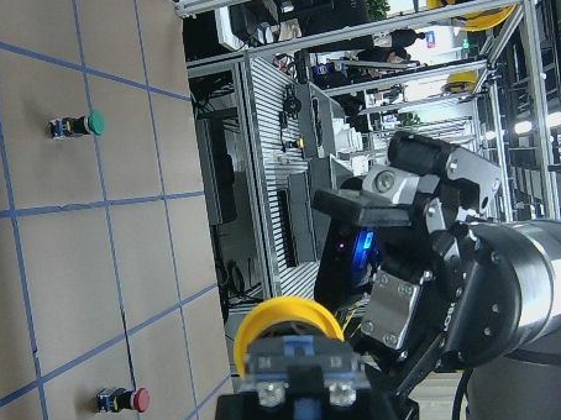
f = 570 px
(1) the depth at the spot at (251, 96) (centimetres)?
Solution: That's 201.1 cm.
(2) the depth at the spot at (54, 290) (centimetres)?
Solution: That's 84.9 cm.
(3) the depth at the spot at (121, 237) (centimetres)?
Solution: That's 105.5 cm.
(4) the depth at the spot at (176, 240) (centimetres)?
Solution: That's 127.8 cm.
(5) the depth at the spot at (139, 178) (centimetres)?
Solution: That's 114.6 cm.
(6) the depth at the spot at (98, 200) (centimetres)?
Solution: That's 99.2 cm.
